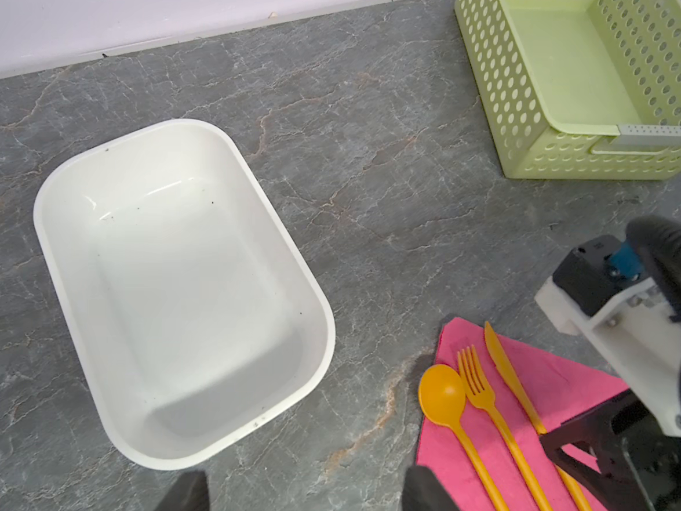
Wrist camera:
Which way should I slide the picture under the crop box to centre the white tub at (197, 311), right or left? right
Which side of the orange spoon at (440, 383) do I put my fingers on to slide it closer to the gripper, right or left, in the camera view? right
